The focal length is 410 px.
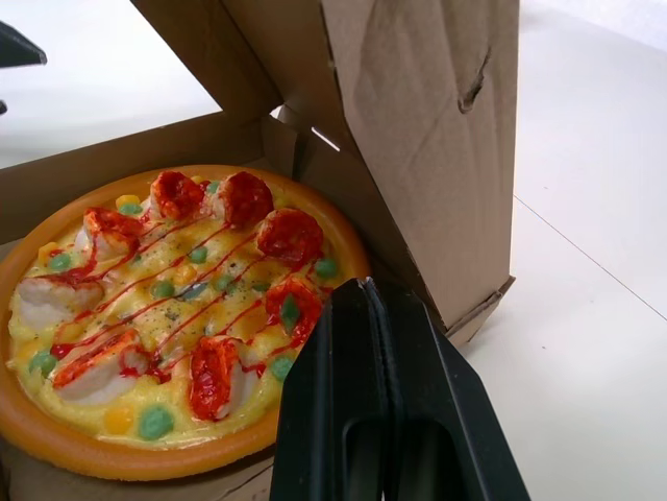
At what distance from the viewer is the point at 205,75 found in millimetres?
231

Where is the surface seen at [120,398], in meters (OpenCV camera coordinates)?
(-0.078, 0.054, 0.150)

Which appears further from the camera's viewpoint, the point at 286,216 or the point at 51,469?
the point at 286,216

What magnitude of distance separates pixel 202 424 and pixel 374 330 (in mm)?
103

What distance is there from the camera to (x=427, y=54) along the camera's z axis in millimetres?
74

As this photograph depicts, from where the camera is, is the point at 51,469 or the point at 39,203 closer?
the point at 51,469

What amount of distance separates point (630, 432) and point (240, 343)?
169 mm

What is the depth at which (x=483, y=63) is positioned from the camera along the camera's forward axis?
0.274 ft

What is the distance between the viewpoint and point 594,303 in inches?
8.67

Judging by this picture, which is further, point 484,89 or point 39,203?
point 39,203

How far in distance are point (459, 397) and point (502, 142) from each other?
0.071 m

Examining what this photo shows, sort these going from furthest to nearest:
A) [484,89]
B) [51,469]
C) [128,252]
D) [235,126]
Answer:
[235,126] → [128,252] → [51,469] → [484,89]

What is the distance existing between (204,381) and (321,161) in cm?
13.9

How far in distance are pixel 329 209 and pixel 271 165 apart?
0.076m

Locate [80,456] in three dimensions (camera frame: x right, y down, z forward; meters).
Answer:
(-0.085, 0.069, 0.138)

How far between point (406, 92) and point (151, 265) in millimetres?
162

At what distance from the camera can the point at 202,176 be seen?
0.241m

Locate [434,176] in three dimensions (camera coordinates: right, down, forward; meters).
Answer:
(0.023, -0.017, 0.095)

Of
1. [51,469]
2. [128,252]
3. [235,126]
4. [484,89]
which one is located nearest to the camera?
[484,89]

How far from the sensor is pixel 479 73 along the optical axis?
85mm

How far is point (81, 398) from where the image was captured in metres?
0.150

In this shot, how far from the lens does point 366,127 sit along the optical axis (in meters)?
0.073

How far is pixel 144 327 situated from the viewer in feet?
0.564
